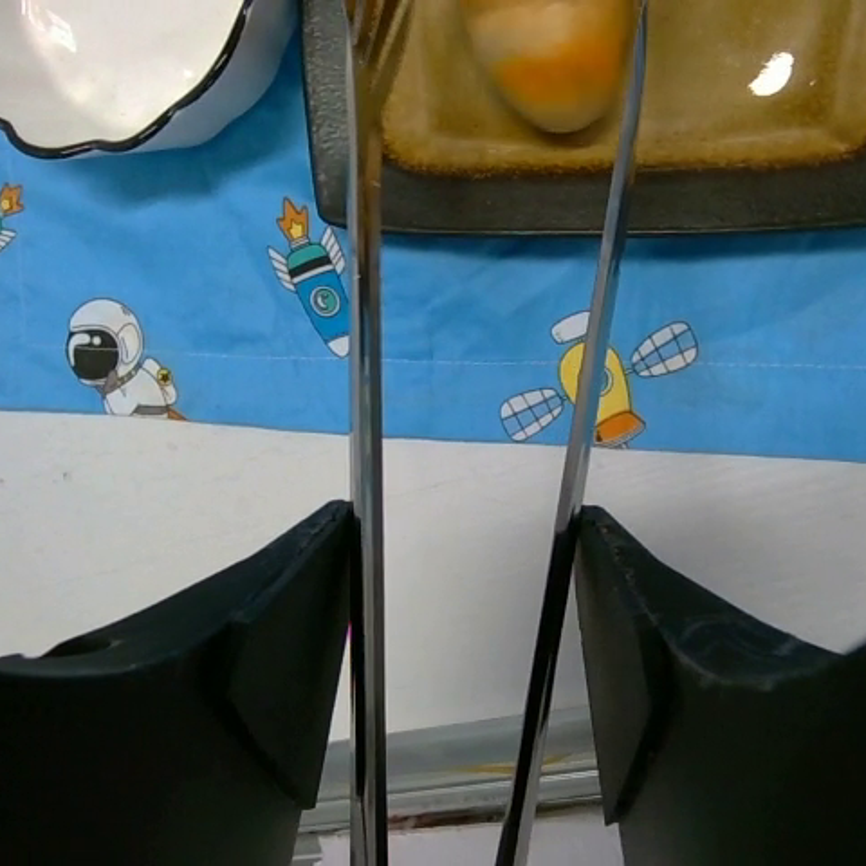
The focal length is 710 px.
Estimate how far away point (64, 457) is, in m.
0.296
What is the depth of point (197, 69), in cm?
25.0
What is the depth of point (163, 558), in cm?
29.3
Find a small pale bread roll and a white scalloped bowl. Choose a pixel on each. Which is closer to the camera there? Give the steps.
Small pale bread roll: at (549, 53), depth ≈ 20.2 cm
White scalloped bowl: at (76, 76), depth ≈ 26.2 cm
Comparison: 20.2 < 26.2
Closer: small pale bread roll
